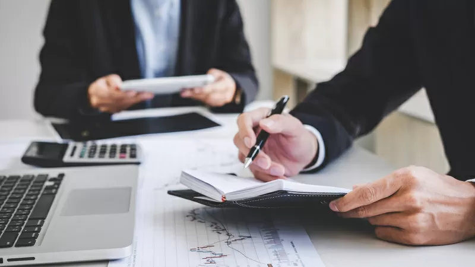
- camera to the black pen seen at (265, 133) distance pls
Use m.
- 0.951 m
- Which one is farther, camera-wise: the calculator or the open notebook seen at (252, 191)?
- the calculator
- is the camera less than 0.7 m away from point (430, 79)
Reply YES or NO.
- NO
- what depth is point (452, 62) at
Use m.
- 1.049 m
- What's the depth to point (388, 188), in m?
- 0.782 m
- Is the gap between the camera and point (59, 111) smaller than 1 m? Reply YES or NO.
- NO
- How far does the open notebook seen at (252, 191) sit from the black pen seen at (265, 133), in m?
- 0.180 m
- How much is the distance from point (430, 79) to the calculator seen at (82, 154), in m?
- 0.525 m
